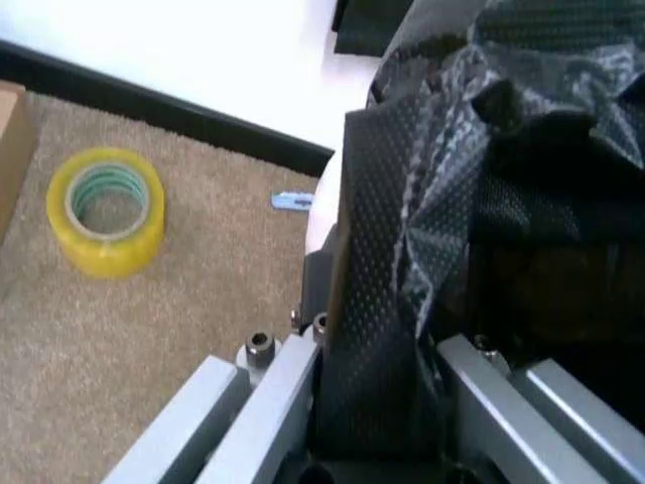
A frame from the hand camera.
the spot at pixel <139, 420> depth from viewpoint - 0.357 m.
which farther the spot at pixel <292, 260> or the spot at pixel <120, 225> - The spot at pixel <292, 260>.
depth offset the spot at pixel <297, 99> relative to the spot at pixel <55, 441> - 0.159 m.
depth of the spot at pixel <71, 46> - 0.415 m.
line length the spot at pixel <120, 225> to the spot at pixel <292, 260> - 0.240 m.
